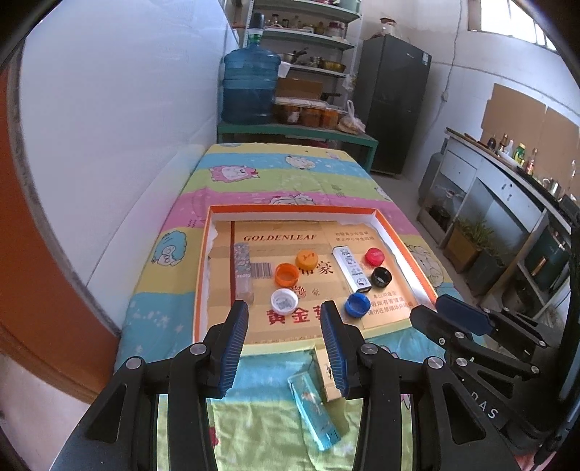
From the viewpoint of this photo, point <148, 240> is 29.2 cm away.
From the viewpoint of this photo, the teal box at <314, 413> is 16.1 cm away.
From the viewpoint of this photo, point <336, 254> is 31.6 cm away.
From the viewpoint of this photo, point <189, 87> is 39.7 cm away.
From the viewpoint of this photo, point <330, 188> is 50.8 cm away.
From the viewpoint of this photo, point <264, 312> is 24.6 cm away.
